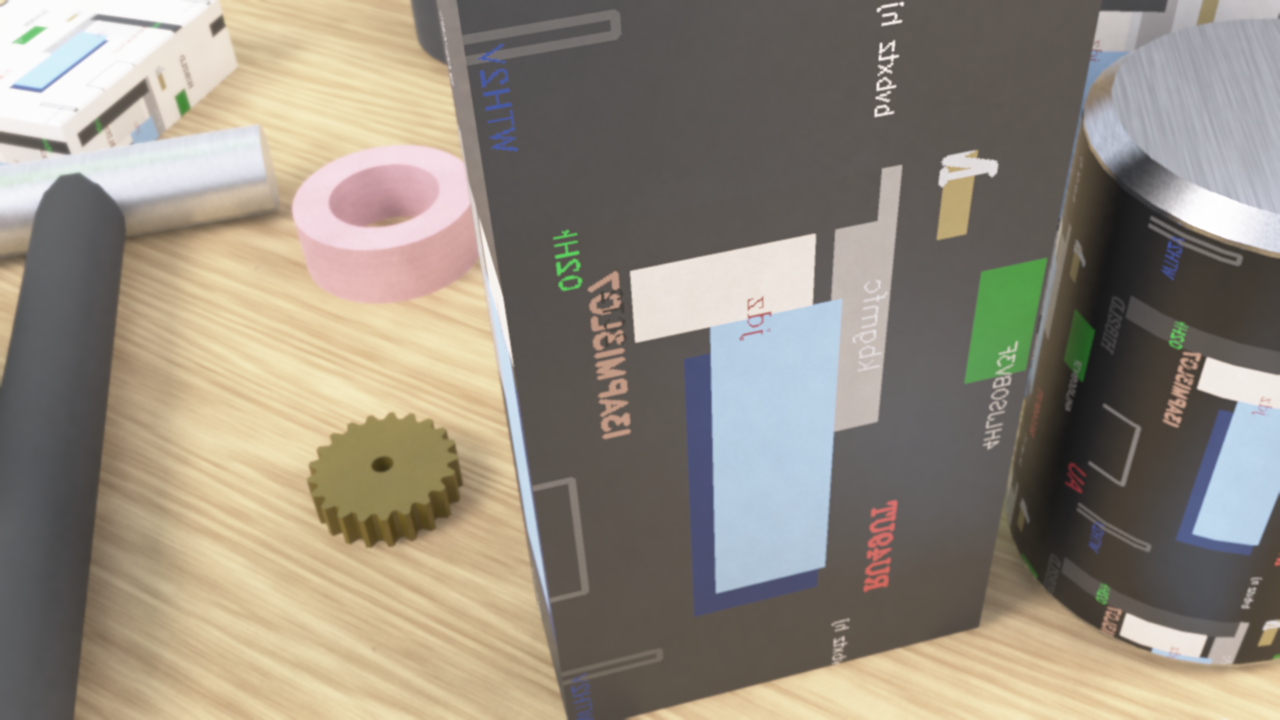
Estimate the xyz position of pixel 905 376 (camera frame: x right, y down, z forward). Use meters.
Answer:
(0.045, 0.003, 0.223)

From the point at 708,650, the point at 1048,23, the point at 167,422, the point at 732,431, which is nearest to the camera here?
the point at 1048,23

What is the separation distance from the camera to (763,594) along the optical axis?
0.252m

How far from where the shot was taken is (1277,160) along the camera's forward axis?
0.695 ft

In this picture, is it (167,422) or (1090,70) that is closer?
(1090,70)

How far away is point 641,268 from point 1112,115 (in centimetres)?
9.1

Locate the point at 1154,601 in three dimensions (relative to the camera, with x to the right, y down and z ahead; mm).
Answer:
(101, 47, 258)

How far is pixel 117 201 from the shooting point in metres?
0.386

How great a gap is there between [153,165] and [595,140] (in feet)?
0.829

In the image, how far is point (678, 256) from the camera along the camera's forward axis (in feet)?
0.635

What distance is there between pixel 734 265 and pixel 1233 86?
0.100 meters

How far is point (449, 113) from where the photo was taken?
0.448 meters

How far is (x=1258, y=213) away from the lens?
20.2 cm

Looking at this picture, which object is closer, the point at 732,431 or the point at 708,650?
the point at 732,431

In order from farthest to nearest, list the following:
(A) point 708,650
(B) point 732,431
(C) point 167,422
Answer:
(C) point 167,422
(A) point 708,650
(B) point 732,431

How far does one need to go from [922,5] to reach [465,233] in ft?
0.713

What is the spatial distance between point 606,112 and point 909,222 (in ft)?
0.177

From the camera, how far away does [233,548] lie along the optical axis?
1.009 feet

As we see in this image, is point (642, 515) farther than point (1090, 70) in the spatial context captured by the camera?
No

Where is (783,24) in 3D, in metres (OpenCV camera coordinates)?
(0.019, -0.044, 0.173)

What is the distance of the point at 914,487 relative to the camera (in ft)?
0.797

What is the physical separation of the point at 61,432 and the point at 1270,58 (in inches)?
10.49

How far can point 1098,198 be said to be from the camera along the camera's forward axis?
0.737ft
